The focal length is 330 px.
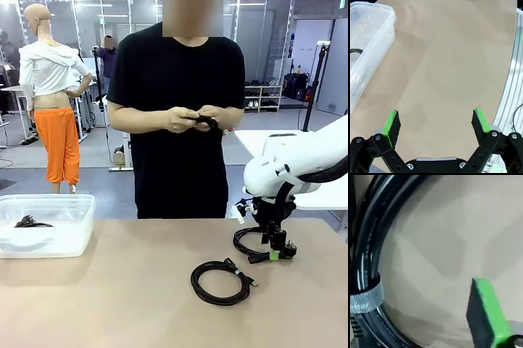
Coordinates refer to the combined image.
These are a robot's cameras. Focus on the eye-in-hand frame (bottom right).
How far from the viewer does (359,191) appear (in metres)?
0.13

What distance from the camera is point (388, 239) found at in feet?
0.48

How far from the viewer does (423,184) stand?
0.438 feet

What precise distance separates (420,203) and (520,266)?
0.199 feet

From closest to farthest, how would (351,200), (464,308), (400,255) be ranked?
(351,200), (400,255), (464,308)

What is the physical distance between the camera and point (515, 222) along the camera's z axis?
0.481 ft

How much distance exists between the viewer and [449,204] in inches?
5.50

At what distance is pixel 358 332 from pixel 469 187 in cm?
9.3

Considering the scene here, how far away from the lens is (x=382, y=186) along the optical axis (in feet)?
0.40

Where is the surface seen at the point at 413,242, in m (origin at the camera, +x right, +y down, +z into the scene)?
(-0.010, -0.008, 0.149)

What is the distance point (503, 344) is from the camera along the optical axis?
108 mm

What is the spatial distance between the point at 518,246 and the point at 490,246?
1.5 cm

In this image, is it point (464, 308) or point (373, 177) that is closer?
point (373, 177)

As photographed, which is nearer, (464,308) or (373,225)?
(373,225)

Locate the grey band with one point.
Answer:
[359,301]

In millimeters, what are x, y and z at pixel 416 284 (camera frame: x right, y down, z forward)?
(-10, 12, 163)

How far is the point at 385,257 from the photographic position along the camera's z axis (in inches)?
6.02
